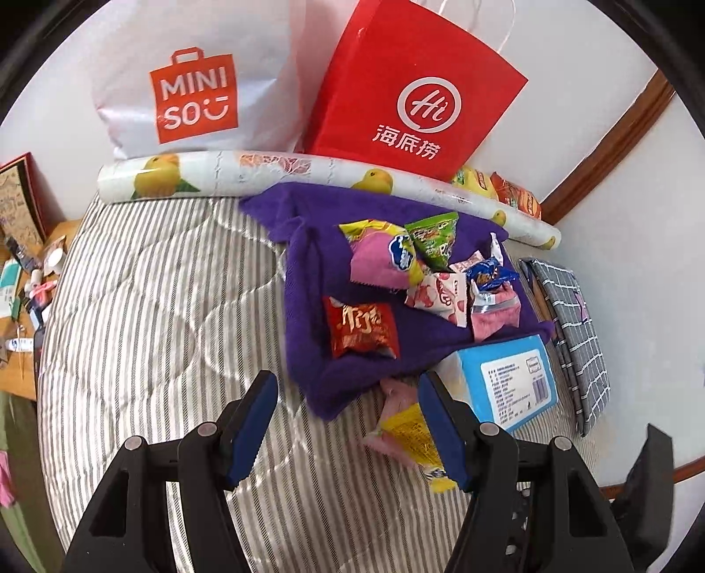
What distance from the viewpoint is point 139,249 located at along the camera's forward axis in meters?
0.207

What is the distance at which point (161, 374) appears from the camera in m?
0.172

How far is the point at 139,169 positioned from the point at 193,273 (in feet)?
0.447

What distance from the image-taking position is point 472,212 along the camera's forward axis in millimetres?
372

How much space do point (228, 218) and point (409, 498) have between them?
32.6cm

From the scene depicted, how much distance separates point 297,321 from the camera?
0.192 m

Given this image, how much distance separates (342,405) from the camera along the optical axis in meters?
0.204

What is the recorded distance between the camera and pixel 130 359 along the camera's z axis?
16.5 centimetres

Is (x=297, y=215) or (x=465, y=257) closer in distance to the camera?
(x=297, y=215)

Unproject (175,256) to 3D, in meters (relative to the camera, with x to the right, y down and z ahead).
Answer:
(-0.166, -0.048, 0.220)

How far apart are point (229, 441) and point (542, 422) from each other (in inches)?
15.53

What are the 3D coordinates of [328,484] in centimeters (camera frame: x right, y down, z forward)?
(-1.6, 13.8, 17.8)

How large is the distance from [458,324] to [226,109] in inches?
13.12

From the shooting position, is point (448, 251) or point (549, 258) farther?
point (549, 258)

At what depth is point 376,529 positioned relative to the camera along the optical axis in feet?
0.547

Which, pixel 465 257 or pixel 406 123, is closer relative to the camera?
pixel 406 123

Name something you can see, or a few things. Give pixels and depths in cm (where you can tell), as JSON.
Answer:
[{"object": "purple cloth tray", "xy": [309, 309], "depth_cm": 20.3}, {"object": "fruit-print roll", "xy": [265, 174], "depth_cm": 24.9}, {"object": "yellow snack packet", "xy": [412, 434], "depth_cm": 17.3}, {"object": "pink-and-yellow packet", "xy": [384, 260], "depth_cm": 22.5}, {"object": "striped quilt", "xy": [154, 309], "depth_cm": 19.2}, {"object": "cluttered desk", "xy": [23, 277]}]

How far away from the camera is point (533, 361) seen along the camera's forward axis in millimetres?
239
